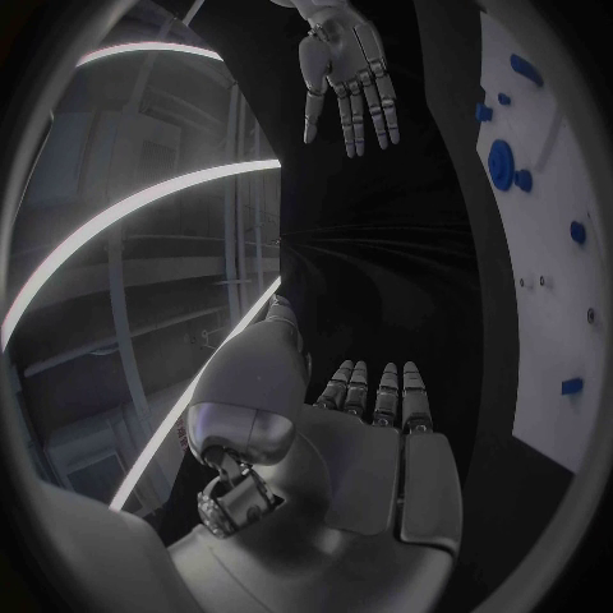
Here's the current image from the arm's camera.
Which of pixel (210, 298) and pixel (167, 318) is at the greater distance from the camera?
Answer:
pixel (210, 298)
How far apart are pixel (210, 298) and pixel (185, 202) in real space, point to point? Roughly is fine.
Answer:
1.1m
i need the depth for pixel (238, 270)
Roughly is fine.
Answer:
2.2m
